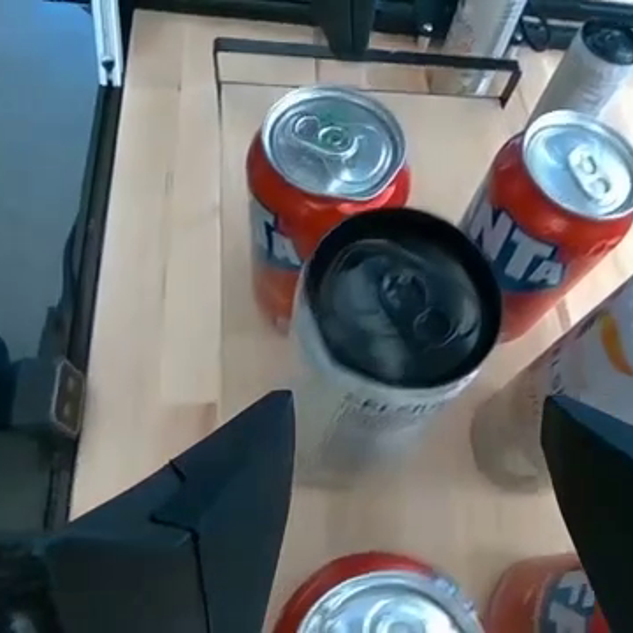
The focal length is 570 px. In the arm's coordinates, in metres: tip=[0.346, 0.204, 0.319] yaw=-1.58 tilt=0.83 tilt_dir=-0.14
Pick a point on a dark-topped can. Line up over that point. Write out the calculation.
Dark-topped can: pixel (396, 326)
Spot straight below the gripper: (347, 525)
Error right in the image ~ -0.003 m
Error up in the image ~ 0.031 m
Image right, in the arm's axes = (cos(yaw), sin(yaw)) = (cos(-1.58), sin(-1.58)) = (-0.009, -1.000)
Image up, in the arm's axes = (-sin(yaw), cos(yaw)) = (1.000, -0.009)
Move = error right * image right + error up * image up = -0.003 * (-0.009, -1.000) + 0.031 * (1.000, -0.009) = (0.031, 0.003) m
New position = tip + move = (0.346, 0.204) + (0.031, 0.003) = (0.377, 0.207) m
Length of the move = sqrt(0.031**2 + 0.003**2) = 0.031 m
Lined up to begin with (within 0.02 m)? 0.031 >= 0.02, so no
